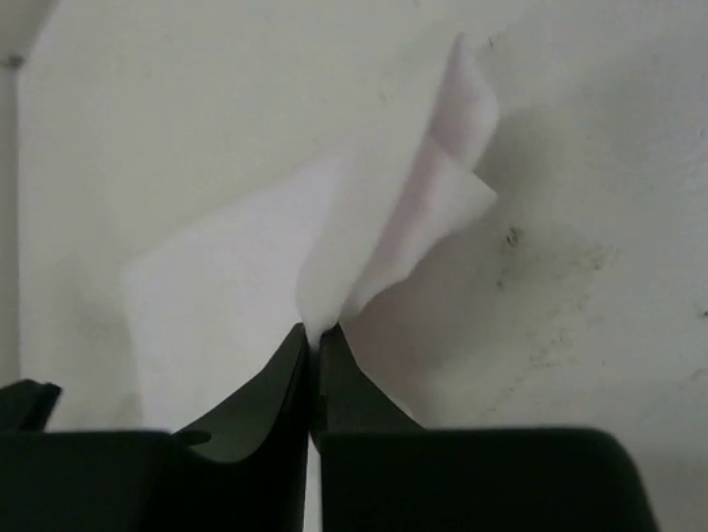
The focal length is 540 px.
**The white fabric @ (402, 219) or the spot at (71, 295): which one is nearer the camera?**
white fabric @ (402, 219)

**The spot at (419, 65) or the spot at (624, 238): which one is nearer the camera?**
spot at (624, 238)

**The spot at (429, 415) or the spot at (262, 437): which one is nearer the camera?**
spot at (262, 437)

**The spot at (167, 26) or the spot at (242, 352): which one is nearer the camera?**
spot at (242, 352)

**Find the distance between the white fabric @ (402, 219) and the spot at (262, 437). Give it in millimetres.**
148

